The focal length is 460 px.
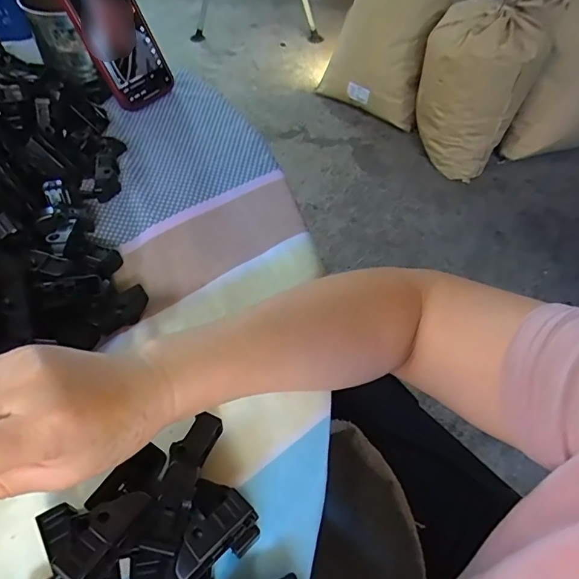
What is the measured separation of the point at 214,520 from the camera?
22.7 centimetres

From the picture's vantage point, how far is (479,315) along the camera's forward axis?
0.303 m

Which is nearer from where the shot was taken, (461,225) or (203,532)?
(203,532)

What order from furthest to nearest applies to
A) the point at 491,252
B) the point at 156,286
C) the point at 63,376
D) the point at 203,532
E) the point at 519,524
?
the point at 491,252
the point at 156,286
the point at 519,524
the point at 203,532
the point at 63,376

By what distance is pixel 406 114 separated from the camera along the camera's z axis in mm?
1858

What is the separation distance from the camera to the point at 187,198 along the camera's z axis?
434mm

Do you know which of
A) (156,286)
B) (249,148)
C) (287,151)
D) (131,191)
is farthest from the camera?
(287,151)

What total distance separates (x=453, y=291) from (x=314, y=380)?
0.115 metres

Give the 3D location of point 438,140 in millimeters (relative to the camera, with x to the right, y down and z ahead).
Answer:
(543, -542, 1726)

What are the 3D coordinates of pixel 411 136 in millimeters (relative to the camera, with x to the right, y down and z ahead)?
(474, -592, 1836)

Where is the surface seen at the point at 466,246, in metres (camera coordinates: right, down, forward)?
(0.582, -0.139, 1.535)

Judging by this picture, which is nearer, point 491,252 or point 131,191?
point 131,191

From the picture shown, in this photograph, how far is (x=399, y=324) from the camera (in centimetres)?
30.4

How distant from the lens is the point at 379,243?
1479 millimetres

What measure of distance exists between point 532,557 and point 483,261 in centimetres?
140.0

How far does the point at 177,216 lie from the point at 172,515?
0.266 m

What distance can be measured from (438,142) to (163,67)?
55.24 inches

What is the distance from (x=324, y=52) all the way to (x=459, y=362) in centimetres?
221.9

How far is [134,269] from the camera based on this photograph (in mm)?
376

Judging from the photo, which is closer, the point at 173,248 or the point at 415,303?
the point at 415,303

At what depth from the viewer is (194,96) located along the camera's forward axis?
0.553 m

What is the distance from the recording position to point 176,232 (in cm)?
40.3

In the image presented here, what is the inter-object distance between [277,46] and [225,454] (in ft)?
8.357
